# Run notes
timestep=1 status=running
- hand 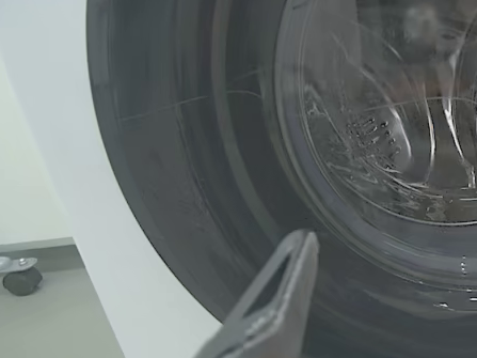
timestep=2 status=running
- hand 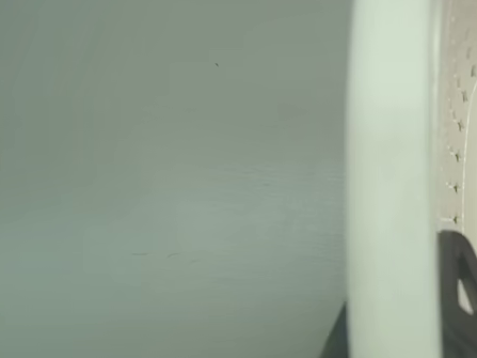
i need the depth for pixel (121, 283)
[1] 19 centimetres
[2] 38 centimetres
2
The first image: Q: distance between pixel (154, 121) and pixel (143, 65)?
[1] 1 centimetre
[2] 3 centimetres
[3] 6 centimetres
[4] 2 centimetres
2
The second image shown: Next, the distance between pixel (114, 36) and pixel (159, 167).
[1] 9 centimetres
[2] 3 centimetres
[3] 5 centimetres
1
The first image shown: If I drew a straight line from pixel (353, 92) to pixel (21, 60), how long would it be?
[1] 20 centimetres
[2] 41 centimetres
1
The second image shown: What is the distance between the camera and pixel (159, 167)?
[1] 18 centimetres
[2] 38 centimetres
2
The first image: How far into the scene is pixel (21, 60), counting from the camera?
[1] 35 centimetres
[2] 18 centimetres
1
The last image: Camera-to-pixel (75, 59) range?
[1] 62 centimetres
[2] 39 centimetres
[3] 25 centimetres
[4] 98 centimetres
2
